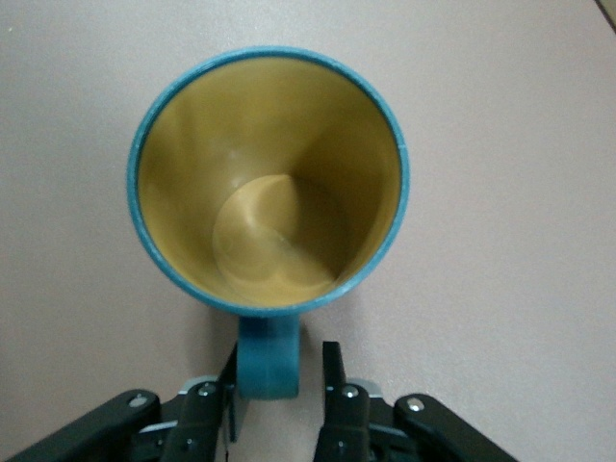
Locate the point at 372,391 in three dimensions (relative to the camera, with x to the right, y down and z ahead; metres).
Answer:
(0.025, 0.063, 0.149)

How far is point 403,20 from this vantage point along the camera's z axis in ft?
0.771

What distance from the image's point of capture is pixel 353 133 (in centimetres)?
13.4

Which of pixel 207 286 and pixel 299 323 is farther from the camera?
pixel 299 323

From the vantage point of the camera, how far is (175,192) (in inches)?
5.27

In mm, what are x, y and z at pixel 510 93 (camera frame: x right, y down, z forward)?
(123, -87, 227)

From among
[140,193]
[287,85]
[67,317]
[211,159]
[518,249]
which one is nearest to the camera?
[140,193]

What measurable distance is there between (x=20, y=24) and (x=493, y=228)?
0.299m

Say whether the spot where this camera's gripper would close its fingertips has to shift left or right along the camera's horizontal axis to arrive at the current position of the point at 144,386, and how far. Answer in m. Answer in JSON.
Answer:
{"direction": "left", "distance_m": 0.070}

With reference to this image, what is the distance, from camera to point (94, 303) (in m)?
0.187

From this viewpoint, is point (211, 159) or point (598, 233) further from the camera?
point (598, 233)

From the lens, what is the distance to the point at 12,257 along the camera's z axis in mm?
189

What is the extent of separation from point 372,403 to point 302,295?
0.075m

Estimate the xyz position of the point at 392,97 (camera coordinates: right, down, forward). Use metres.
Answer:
(0.049, -0.082, 0.222)

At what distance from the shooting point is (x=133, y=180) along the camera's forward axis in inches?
4.07

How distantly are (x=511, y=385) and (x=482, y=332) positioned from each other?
1.14 inches

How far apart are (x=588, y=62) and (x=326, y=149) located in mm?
199

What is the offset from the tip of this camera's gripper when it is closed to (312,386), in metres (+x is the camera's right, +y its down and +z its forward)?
(0.011, 0.013, 0.020)

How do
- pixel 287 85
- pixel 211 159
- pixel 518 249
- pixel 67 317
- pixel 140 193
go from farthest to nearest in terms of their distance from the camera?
pixel 518 249
pixel 67 317
pixel 211 159
pixel 287 85
pixel 140 193

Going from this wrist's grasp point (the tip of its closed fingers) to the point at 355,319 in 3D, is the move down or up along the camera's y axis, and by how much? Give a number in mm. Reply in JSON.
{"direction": "up", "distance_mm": 19}

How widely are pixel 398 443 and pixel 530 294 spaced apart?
13.6 centimetres

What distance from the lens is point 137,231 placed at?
10.1cm

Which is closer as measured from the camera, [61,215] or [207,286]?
[207,286]

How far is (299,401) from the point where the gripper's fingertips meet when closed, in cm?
2.7

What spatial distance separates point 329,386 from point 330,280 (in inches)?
2.93

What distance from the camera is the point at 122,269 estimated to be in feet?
0.628

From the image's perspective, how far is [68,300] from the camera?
7.34 inches
